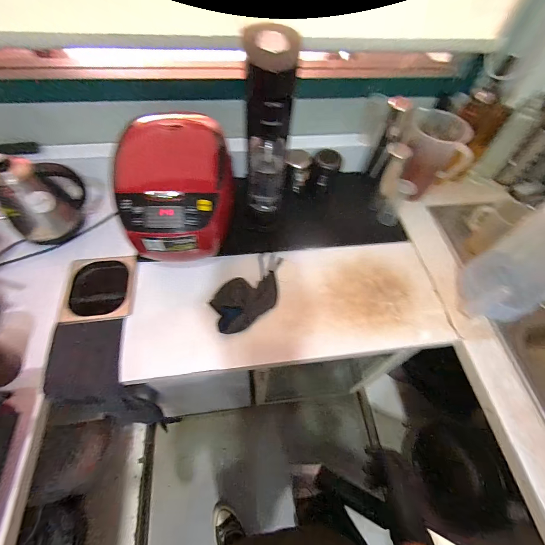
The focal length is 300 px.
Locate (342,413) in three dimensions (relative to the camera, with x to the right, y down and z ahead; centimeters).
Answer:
(33.9, 67.7, 142.2)

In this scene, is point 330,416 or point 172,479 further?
point 330,416

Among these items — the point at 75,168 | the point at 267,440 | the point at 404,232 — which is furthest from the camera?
the point at 267,440

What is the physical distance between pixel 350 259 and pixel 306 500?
3.437ft

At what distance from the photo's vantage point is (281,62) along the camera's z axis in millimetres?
539

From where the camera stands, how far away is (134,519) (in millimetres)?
1108

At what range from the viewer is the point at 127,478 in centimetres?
113.5

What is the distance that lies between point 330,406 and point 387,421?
0.855 ft

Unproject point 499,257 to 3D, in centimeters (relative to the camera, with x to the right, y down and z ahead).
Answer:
(58.4, -4.0, 76.3)

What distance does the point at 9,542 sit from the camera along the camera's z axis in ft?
1.564

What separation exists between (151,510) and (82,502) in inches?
10.99

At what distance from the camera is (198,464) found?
1.261 m

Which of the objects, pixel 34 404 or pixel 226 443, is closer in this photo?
pixel 34 404

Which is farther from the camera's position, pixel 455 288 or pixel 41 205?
pixel 455 288

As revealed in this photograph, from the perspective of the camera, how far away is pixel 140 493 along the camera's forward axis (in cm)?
114.4

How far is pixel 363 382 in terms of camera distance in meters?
1.390

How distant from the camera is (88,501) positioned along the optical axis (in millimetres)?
1031

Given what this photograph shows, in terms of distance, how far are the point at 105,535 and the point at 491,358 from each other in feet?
4.449

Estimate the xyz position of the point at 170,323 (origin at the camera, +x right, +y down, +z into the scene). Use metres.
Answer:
(-0.230, 0.116, 0.669)

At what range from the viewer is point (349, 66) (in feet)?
2.917

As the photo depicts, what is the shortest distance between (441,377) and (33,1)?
2.276 m

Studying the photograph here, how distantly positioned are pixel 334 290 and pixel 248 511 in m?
1.105

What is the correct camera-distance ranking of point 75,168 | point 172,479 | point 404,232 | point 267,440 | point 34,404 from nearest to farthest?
point 34,404
point 75,168
point 404,232
point 172,479
point 267,440
